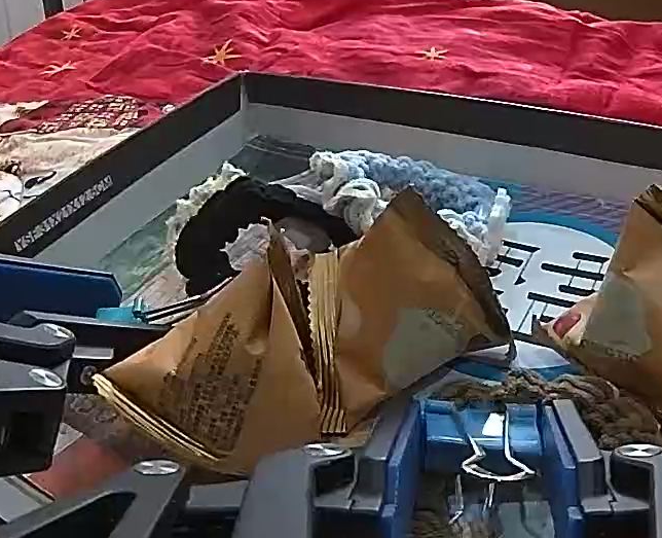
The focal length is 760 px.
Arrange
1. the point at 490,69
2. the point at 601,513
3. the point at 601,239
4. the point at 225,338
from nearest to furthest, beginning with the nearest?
the point at 601,513 → the point at 225,338 → the point at 601,239 → the point at 490,69

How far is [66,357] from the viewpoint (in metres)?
0.164

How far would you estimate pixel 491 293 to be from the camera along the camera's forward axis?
188 mm

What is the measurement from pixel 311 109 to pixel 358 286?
0.147 meters

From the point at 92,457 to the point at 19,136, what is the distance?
26.5 cm

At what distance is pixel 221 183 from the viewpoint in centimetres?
23.4

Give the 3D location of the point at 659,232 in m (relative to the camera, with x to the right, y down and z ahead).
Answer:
(0.077, -0.008, 0.169)

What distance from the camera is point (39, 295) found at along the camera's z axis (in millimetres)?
206

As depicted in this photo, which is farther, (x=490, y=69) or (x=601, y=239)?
(x=490, y=69)

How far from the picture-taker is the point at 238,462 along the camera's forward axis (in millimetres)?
171

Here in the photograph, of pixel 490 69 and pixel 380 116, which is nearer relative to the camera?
pixel 380 116

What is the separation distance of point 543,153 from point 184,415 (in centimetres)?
16.3

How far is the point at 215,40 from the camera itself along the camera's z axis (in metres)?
0.478

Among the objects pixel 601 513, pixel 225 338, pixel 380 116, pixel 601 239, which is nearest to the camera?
pixel 601 513

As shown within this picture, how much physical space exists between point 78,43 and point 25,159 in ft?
0.646

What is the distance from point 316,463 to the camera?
93 millimetres

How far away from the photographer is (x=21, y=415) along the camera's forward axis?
13.5 centimetres

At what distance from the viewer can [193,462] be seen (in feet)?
0.576

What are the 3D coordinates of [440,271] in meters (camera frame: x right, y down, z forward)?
(0.026, 0.000, 0.182)

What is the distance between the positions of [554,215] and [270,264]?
0.126 meters

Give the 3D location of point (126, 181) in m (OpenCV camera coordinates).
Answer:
(-0.077, -0.031, 0.279)

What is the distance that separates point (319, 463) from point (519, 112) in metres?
0.202
